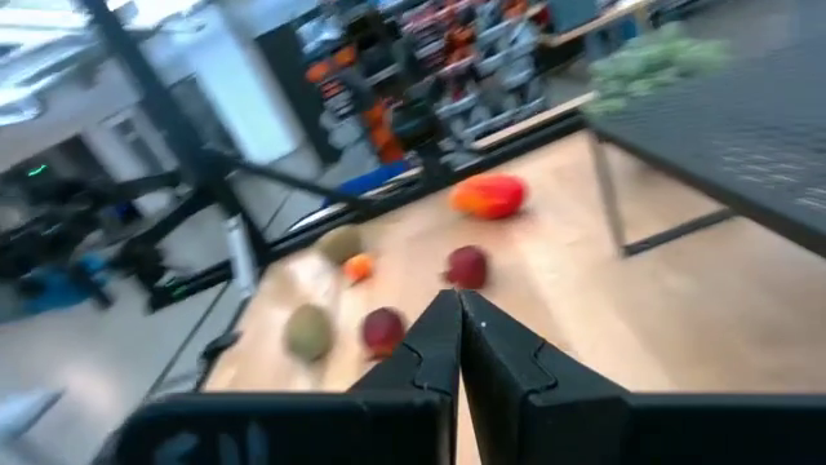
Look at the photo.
Measured side to side, is the brownish oval fruit near (307, 330) larger than 0.036 m? Yes
Distance of the orange-red fruit near (382, 330) from the lens, in m? Digits only. 0.400
